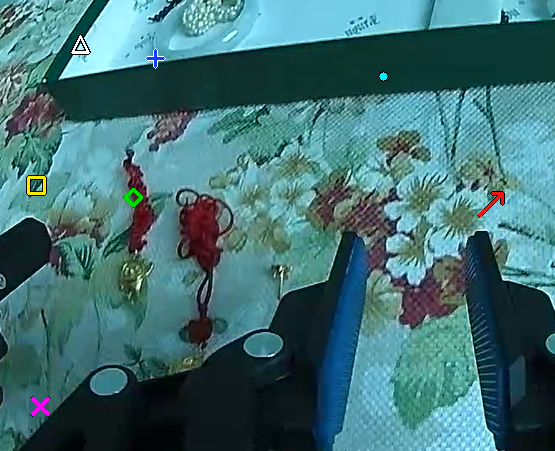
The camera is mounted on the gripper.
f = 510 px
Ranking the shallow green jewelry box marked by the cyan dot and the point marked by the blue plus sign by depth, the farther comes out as the point marked by the blue plus sign.
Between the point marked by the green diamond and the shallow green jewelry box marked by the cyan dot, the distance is 5.3 inches.
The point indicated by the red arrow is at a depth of 6.9 inches.
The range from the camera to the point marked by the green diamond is 9.8 inches.
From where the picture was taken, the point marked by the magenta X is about 8.3 inches away.
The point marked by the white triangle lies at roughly 11.8 inches from the camera.
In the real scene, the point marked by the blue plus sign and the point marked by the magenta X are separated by 8.3 inches, point to point.
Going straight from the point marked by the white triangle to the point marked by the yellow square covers 3.6 inches.
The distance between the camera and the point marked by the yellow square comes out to 11.4 inches.
